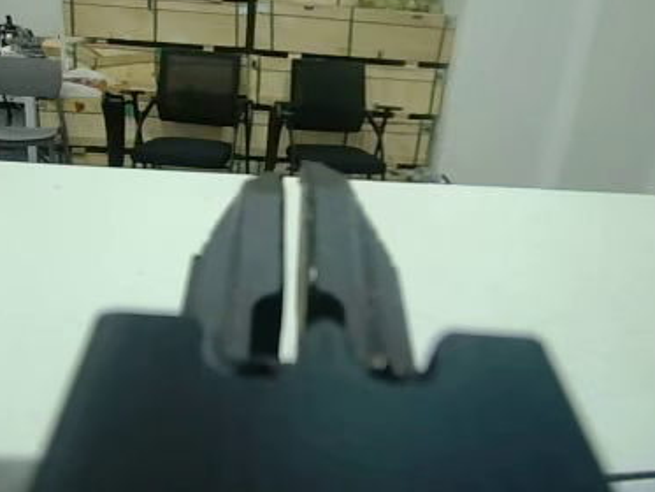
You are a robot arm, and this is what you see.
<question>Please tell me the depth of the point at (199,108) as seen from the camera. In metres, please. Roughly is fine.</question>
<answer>2.9</answer>
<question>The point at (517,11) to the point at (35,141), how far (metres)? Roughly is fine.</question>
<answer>2.6</answer>
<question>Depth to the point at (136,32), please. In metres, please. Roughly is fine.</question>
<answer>3.0</answer>
